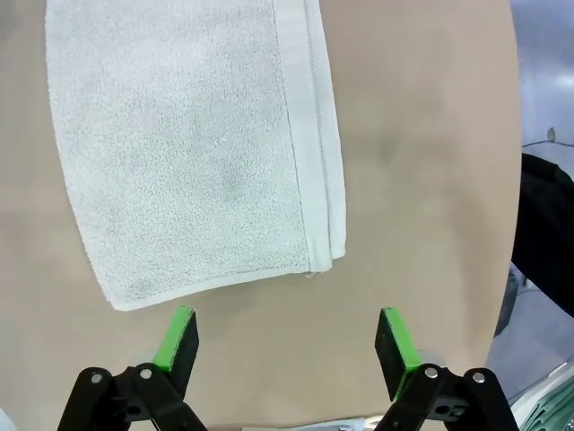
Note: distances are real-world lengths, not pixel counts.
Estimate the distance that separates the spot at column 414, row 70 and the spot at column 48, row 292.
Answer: ~31.5 centimeters
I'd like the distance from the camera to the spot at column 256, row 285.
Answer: ~22.3 centimeters
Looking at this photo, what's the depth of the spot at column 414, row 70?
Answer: ~19.4 centimeters
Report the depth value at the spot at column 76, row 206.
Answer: ~18.5 centimeters
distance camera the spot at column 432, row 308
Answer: ~26.1 centimeters
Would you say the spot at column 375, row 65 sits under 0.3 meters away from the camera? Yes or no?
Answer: yes
